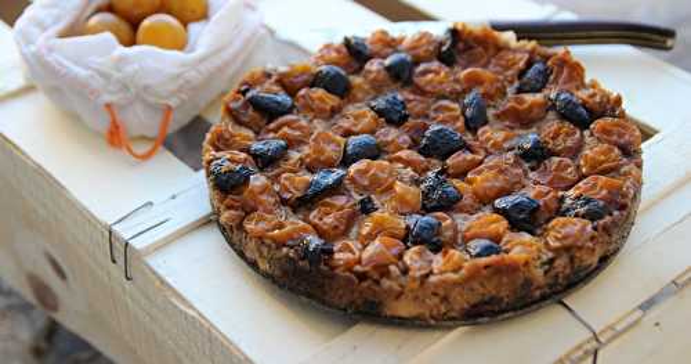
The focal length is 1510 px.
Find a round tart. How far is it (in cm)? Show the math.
Position in the image: (427, 173)
Edges: (207, 173), (639, 177)
Span in the image = sqrt((639 - 207)^2 + (177 - 173)^2) = 432 px
Actual span: about 24.0 cm
Depth = focal length * actual span / span in the image = 1510 * 24.0 / 432 = 83.9 cm
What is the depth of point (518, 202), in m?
0.810
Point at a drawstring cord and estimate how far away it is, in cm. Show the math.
Position in the image: (125, 141)
Edges: (105, 133), (166, 134)
Span in the image = sqrt((166 - 105)^2 + (134 - 133)^2) = 61 px
Actual span: about 3.8 cm
Depth = focal length * actual span / span in the image = 1510 * 3.8 / 61 = 94.1 cm
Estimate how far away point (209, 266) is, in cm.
84.4
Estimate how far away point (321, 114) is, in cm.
89.4
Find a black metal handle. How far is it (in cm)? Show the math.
Position in the image: (590, 32)
Edges: (489, 24), (675, 38)
Span in the image = sqrt((675 - 489)^2 + (38 - 24)^2) = 187 px
Actual span: about 12.6 cm
Depth = focal length * actual span / span in the image = 1510 * 12.6 / 187 = 101.7 cm
